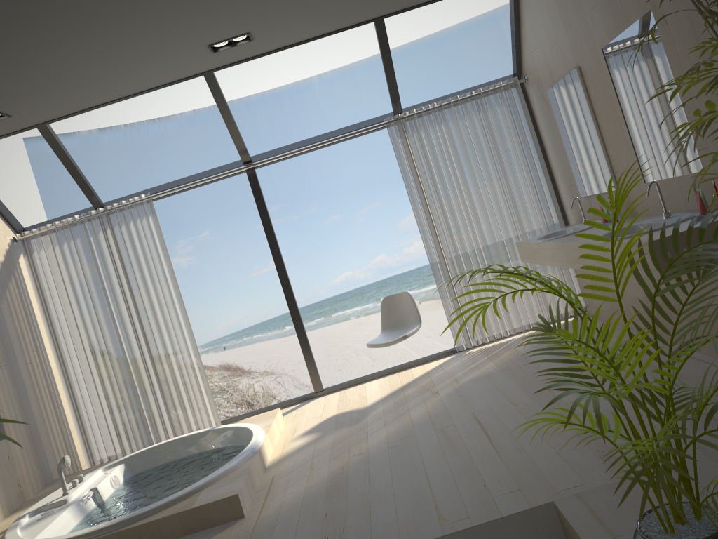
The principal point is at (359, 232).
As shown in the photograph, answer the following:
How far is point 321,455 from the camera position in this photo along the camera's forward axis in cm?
377

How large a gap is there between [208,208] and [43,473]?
35.8ft

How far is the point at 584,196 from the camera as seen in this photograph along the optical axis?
4.81 metres

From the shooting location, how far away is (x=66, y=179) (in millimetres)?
13886

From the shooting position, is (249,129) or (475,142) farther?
(249,129)

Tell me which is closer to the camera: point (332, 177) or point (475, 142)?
point (475, 142)

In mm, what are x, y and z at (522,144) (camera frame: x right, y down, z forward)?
(1400, -746, 5307)

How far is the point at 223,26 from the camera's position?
13.1 feet

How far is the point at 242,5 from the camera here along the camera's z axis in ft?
12.5

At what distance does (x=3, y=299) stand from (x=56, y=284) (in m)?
0.46

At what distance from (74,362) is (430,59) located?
39.9 ft

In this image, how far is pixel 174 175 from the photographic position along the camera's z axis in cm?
1508

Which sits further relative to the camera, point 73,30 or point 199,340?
point 199,340

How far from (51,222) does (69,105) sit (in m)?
1.32

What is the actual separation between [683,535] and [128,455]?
4.10 meters

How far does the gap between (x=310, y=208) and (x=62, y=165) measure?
5771mm

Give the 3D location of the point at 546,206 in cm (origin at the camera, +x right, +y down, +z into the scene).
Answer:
(159, -22, 525)

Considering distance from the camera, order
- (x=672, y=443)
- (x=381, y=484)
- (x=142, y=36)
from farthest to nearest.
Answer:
(x=142, y=36) > (x=381, y=484) > (x=672, y=443)

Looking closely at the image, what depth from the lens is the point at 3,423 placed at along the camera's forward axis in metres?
4.40

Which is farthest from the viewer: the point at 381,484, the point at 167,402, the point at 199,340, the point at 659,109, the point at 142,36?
the point at 199,340

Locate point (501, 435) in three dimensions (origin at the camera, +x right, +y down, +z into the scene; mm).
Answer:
(731, 1040, 3179)

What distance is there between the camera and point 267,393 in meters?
15.2

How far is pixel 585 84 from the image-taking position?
4.17 meters
